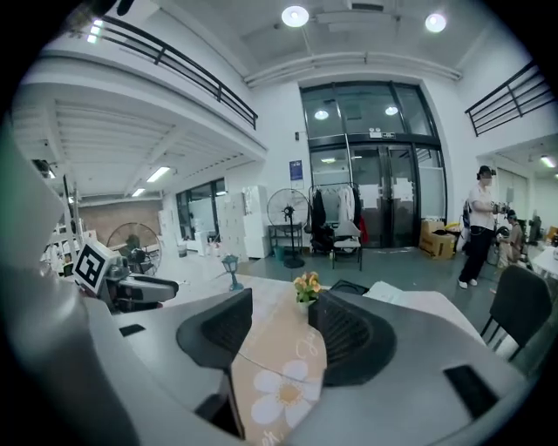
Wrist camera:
How much further away from here is pixel (225, 180) than pixel (295, 275)?
A. 5.0 feet B. 2.9 feet C. 8.6 feet D. 14.8 feet
=> A
Does pixel (285, 346) or pixel (311, 234) sit farther from the camera?
A. pixel (311, 234) B. pixel (285, 346)
=> A
What's the as-the-crow-flies distance from pixel (333, 184) to pixel (295, 275)?
A. 11.2 feet B. 7.0 feet
=> B
Tell me how far into the scene pixel (333, 184) sits, measured from the camera.
A. 5.4 feet B. 9.1 feet
=> B
